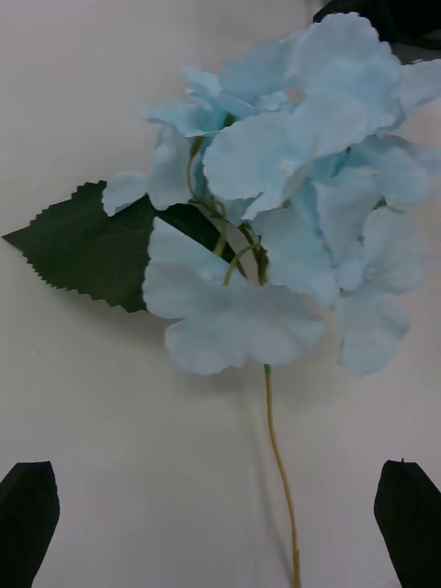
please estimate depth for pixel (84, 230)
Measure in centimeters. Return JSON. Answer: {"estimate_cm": 17.4}
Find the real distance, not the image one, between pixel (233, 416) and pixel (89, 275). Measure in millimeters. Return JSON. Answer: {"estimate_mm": 118}
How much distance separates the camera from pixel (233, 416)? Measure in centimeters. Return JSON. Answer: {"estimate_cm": 21.6}
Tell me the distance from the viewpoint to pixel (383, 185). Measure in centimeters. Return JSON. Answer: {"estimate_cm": 13.1}
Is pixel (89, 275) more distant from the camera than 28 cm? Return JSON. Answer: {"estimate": false}
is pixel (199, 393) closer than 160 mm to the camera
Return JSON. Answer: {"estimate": false}
